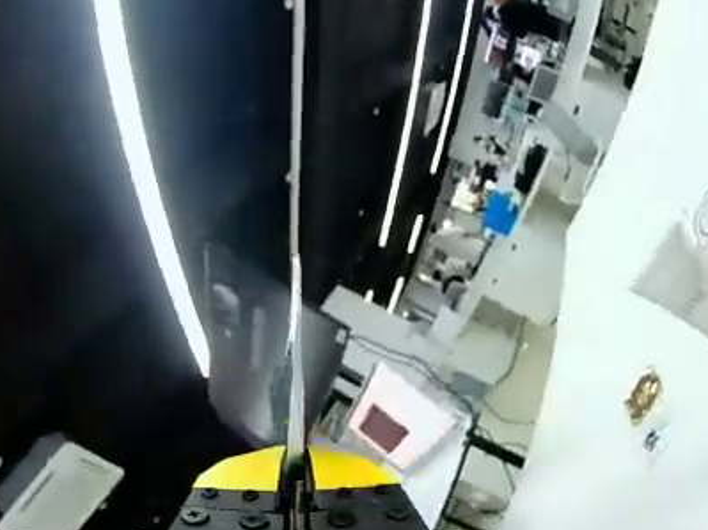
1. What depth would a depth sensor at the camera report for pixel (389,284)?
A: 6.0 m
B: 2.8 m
A
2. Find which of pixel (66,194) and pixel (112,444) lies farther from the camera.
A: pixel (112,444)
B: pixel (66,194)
A
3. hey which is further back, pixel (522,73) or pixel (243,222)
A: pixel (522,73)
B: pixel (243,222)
A
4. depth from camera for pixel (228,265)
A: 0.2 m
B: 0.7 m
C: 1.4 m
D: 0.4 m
B
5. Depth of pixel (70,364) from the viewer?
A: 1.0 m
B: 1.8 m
B
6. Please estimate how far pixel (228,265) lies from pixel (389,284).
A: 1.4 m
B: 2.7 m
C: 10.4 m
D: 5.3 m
D
